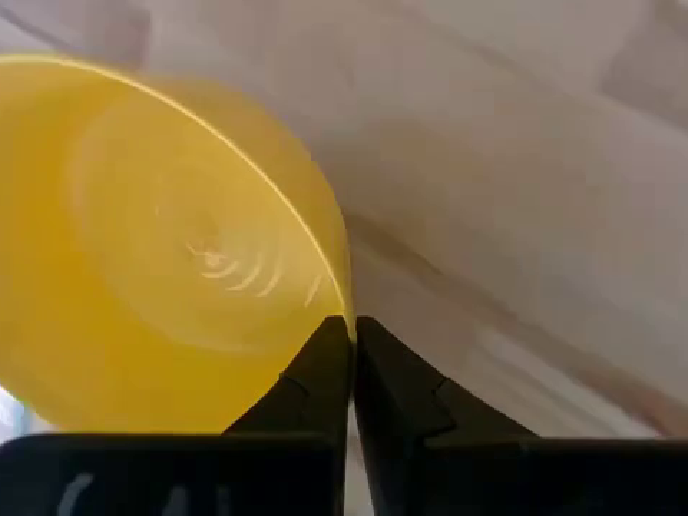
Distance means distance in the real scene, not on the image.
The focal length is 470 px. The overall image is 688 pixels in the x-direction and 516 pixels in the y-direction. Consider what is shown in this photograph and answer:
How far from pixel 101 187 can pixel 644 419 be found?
212 mm

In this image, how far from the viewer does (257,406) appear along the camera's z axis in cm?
6.4

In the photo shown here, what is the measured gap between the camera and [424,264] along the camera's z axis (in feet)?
0.668

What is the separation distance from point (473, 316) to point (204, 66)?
174mm

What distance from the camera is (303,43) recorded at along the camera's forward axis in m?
0.203

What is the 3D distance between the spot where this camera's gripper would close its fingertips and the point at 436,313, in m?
0.103

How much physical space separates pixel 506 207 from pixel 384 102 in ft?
0.214

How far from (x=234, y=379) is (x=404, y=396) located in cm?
9.2

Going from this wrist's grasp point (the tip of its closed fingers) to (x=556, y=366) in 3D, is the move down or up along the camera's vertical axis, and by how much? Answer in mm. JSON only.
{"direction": "down", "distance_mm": 23}

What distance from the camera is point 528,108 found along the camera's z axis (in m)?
0.175

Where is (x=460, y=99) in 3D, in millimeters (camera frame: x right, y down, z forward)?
(45, -61, 183)

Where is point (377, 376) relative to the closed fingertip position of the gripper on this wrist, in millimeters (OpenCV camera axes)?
(3, 0, -30)

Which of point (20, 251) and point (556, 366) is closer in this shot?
point (20, 251)

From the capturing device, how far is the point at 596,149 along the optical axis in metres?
0.169

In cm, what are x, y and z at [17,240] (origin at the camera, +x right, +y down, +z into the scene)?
(-10.0, -0.6, 13.5)

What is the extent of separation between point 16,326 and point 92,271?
2.7 centimetres

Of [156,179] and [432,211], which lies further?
[432,211]

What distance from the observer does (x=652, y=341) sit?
176mm

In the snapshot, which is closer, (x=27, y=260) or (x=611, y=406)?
(x=27, y=260)

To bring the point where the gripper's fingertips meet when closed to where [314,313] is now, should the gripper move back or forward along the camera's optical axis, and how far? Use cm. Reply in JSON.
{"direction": "forward", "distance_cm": 2.9}

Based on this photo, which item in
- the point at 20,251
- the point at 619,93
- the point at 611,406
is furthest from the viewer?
the point at 611,406

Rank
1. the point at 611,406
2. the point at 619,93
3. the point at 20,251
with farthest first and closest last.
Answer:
1. the point at 611,406
2. the point at 619,93
3. the point at 20,251

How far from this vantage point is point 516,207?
184mm

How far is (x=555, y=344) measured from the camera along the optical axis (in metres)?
0.189

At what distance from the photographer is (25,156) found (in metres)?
0.124

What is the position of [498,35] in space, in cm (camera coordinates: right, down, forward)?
(5.6, -8.2, 17.3)

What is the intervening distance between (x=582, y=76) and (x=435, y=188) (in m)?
0.064
